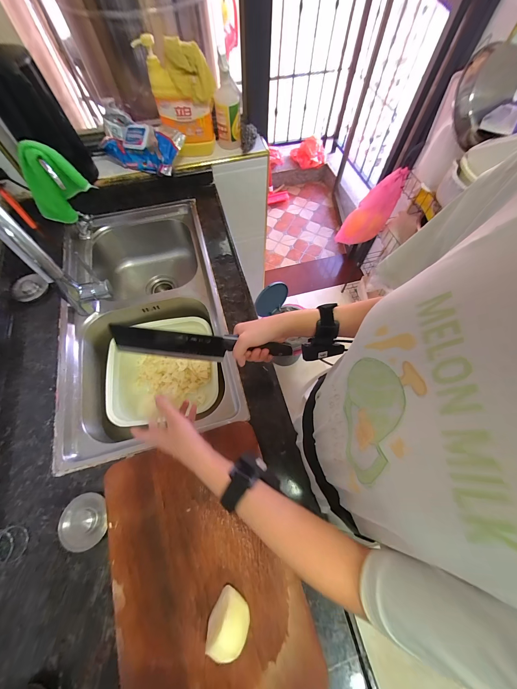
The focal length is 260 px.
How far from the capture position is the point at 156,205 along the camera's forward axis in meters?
0.813

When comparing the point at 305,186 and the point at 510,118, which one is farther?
the point at 305,186

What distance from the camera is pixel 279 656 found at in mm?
360

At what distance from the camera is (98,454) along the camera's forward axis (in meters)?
0.510

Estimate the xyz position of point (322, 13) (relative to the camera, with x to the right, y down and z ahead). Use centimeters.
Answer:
(43.5, -226.6, 175.5)

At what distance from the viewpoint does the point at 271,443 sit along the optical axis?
1.671 feet

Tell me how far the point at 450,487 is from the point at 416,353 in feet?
0.306

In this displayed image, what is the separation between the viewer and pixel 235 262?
0.719 m

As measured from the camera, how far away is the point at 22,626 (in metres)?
0.396

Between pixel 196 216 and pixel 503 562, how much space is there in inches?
35.46

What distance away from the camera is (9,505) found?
0.462 m

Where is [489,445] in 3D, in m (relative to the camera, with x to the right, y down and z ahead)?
(0.135, 0.059, 0.150)

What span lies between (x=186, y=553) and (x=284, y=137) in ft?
9.028

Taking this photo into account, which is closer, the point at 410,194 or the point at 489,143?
the point at 489,143

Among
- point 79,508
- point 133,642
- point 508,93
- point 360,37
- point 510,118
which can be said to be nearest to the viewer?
point 133,642

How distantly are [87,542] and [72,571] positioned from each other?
48 mm

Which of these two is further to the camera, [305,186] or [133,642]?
[305,186]

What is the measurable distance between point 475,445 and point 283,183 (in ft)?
8.037

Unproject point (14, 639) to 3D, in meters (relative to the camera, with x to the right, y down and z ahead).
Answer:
(-0.371, 0.448, 0.389)

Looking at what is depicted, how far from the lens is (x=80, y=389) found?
0.592m

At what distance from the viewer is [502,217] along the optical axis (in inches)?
7.41

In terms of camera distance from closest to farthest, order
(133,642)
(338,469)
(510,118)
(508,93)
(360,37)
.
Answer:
(338,469), (133,642), (510,118), (508,93), (360,37)

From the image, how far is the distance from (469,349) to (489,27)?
1.382m
